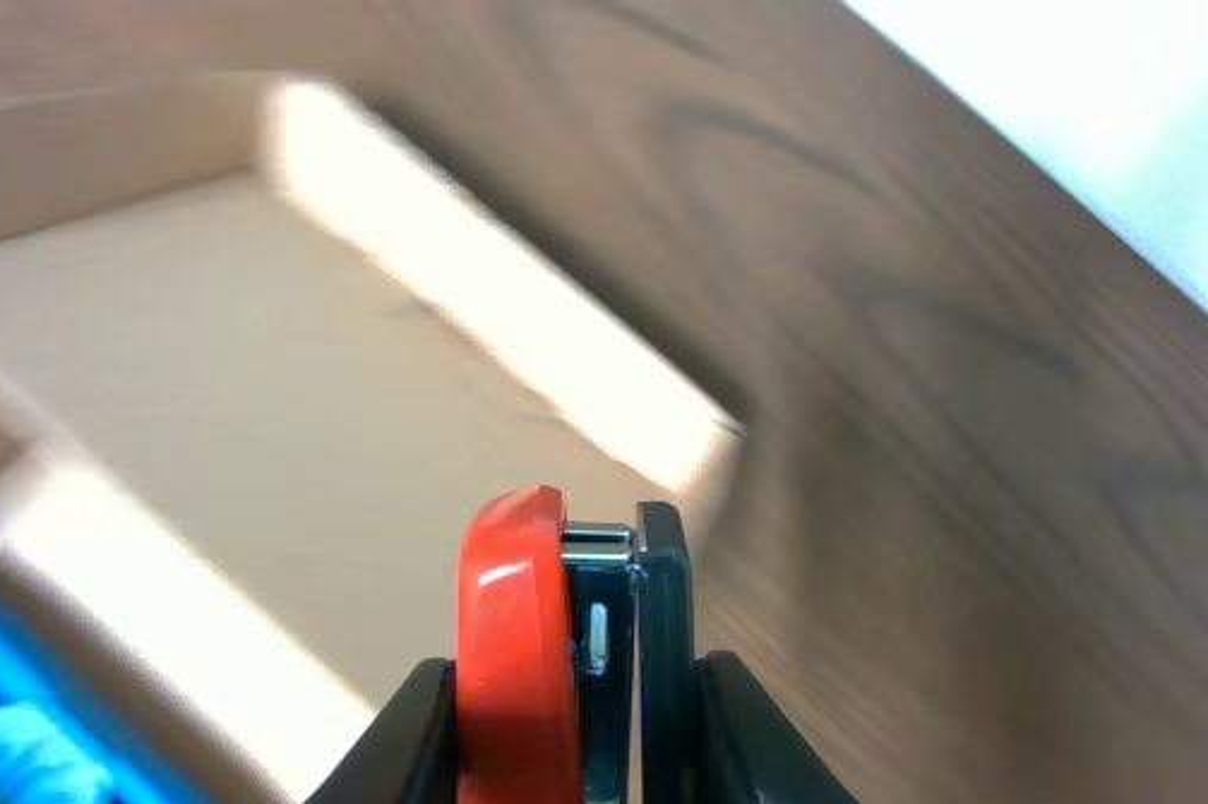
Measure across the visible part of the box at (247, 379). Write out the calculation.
Real size: about 22.2 cm
Opposite edges: (108, 693), (366, 112)
Size in the image = sqrt((366 - 108)^2 + (693 - 112)^2) = 636 px
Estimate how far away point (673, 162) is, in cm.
33.1
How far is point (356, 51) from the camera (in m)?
0.322
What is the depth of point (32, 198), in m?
0.214
